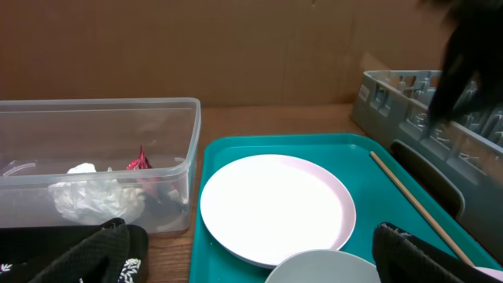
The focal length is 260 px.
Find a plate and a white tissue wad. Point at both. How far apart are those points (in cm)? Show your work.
Plate: pixel (278, 211), depth ≈ 31.7 cm
White tissue wad: pixel (93, 200), depth ≈ 24.4 cm
Difference across the image ≈ 18.8 cm
Depth difference = 31.7 - 24.4 = 7.3 cm
Distance = √(difference across the image² + depth difference²) = √(18.8² + 7.3²) = 20.2 cm
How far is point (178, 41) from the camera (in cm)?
52.3
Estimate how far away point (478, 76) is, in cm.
19.2
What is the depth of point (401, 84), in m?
0.561
